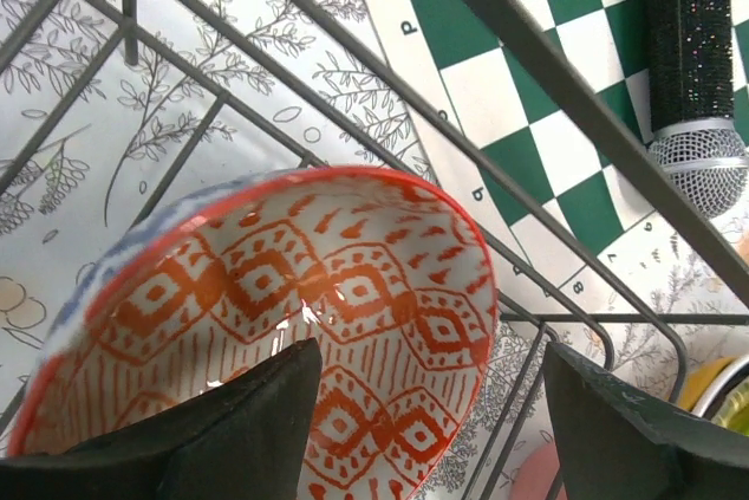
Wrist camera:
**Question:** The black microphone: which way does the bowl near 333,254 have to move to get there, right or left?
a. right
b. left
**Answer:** a

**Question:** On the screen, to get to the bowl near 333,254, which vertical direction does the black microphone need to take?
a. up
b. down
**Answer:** b

